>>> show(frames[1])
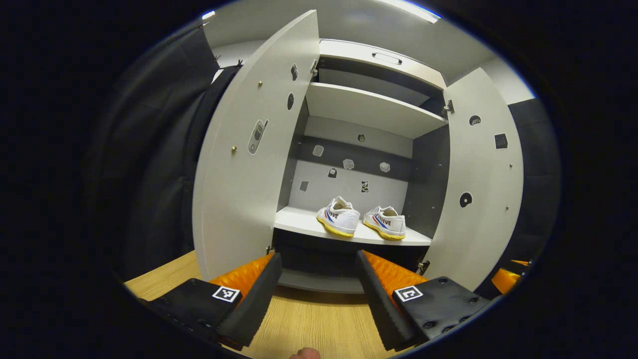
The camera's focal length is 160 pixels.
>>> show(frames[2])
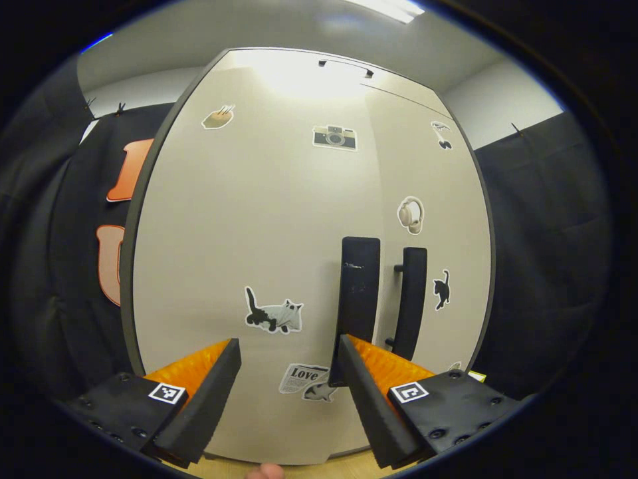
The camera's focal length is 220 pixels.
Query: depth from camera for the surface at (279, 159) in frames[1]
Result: 31.1 centimetres
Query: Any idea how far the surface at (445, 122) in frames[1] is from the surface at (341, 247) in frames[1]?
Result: 67.1 centimetres
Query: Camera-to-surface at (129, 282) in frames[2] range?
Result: 14.6 centimetres
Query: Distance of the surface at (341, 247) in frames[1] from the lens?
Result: 62.0 centimetres
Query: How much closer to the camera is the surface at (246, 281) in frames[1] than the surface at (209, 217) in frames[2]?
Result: 9.6 centimetres
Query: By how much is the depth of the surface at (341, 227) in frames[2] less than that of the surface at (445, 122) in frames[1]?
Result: 14.2 centimetres
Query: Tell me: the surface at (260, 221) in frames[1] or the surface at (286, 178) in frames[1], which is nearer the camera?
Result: the surface at (260, 221) in frames[1]
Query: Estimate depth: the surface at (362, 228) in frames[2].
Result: 21.5 centimetres
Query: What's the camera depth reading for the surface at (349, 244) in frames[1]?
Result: 61.6 centimetres
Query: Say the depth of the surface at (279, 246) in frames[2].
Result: 19.1 centimetres
